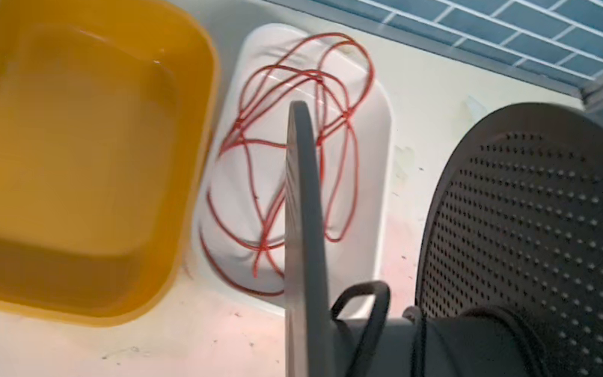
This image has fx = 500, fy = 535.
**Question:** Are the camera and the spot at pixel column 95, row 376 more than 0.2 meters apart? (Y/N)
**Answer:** Y

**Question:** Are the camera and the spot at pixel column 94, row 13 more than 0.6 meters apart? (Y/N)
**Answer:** N

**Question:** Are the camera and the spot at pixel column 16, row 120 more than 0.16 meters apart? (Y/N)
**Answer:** Y

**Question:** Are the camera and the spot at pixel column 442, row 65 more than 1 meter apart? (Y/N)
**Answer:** N

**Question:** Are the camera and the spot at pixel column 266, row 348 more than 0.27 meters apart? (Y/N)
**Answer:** Y

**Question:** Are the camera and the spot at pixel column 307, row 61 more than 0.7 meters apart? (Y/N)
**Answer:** N

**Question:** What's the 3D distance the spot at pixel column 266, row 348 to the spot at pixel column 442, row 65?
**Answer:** 0.417 meters

